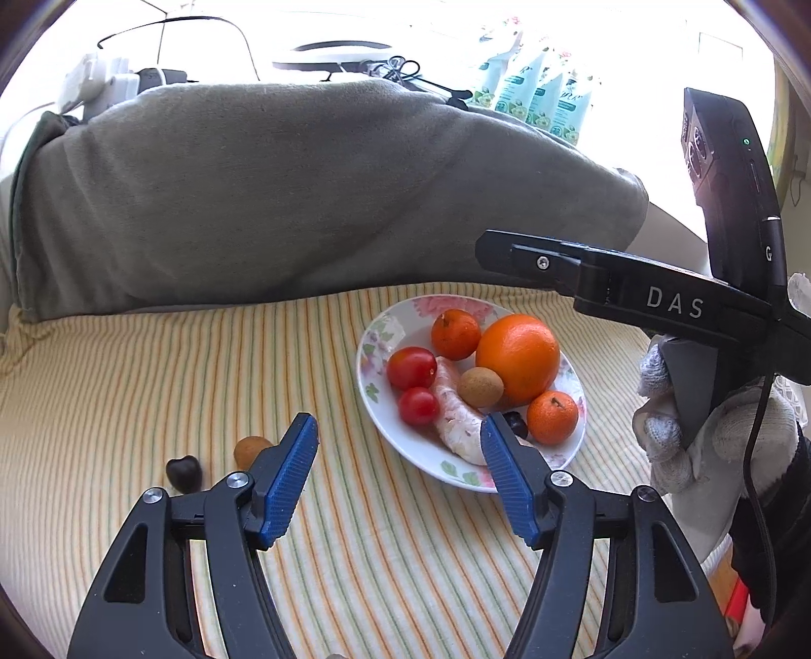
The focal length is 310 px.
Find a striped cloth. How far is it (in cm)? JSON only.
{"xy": [390, 561], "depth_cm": 13.8}
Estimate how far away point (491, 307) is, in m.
0.279
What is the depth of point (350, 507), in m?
0.159
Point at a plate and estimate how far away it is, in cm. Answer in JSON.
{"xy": [404, 323], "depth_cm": 24.9}
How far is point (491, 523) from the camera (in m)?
0.161
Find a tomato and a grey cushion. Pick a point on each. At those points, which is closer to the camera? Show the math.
Tomato: pixel (412, 367), depth ~ 19.7 cm
Grey cushion: pixel (190, 193), depth ~ 17.1 cm
Depths: 17.1 < 19.7
Closer: grey cushion
